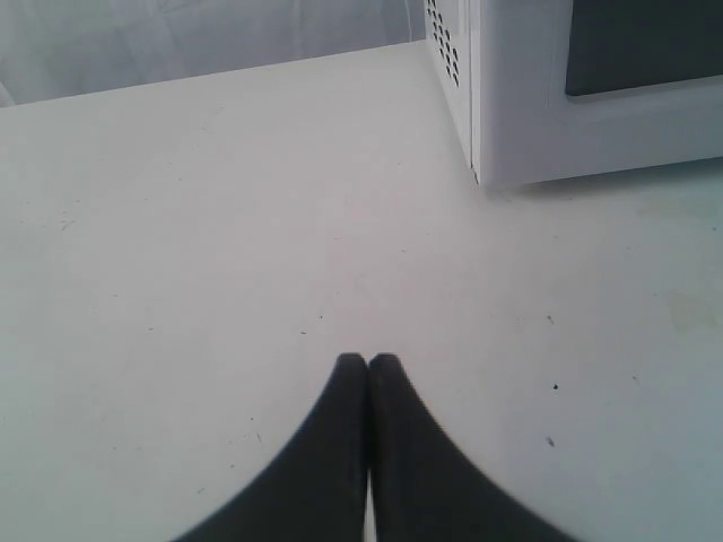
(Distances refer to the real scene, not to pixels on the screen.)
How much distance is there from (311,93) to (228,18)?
0.813 ft

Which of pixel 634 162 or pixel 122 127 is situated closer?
pixel 634 162

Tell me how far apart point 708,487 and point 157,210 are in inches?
17.50

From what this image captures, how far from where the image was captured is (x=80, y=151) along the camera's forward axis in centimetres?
62.2

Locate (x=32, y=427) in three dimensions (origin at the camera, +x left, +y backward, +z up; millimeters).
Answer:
(188, -322, -104)

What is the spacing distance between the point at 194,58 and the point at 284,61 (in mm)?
142

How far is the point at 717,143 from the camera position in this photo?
1.379ft

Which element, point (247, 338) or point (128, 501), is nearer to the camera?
point (128, 501)

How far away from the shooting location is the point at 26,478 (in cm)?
29.4

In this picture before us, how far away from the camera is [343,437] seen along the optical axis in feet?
0.271

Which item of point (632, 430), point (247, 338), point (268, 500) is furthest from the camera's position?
point (247, 338)

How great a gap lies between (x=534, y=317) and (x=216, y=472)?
0.661 feet

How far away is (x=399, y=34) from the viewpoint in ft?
2.663

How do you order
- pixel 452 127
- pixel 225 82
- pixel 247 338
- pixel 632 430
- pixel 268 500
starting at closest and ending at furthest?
pixel 268 500 → pixel 632 430 → pixel 247 338 → pixel 452 127 → pixel 225 82

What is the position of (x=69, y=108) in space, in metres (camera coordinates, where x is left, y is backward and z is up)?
(0.374, -0.725, 0.177)

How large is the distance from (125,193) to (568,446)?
44.4 centimetres

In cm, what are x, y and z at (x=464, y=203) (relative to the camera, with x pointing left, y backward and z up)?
(-8.5, -44.7, 3.4)

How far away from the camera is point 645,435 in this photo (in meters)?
0.271

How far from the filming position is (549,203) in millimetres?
432

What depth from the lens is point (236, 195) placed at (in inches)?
19.85

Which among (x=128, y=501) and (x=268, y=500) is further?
(x=128, y=501)

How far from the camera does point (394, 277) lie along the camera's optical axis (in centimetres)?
38.8

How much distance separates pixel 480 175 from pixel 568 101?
79mm
